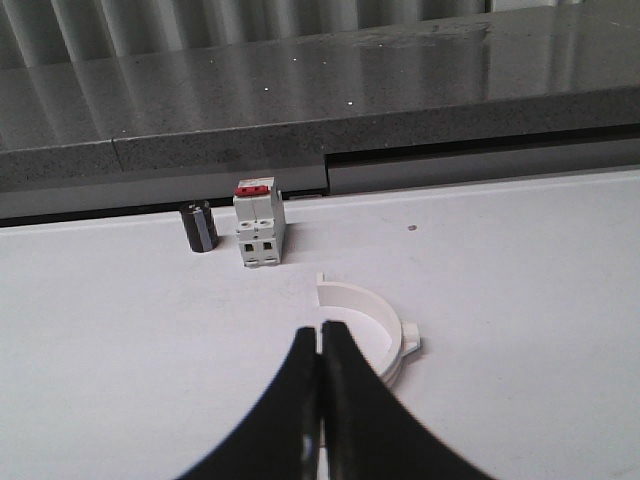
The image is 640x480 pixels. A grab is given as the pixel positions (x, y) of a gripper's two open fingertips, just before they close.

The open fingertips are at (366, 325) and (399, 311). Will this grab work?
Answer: Yes

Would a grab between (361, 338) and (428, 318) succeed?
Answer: Yes

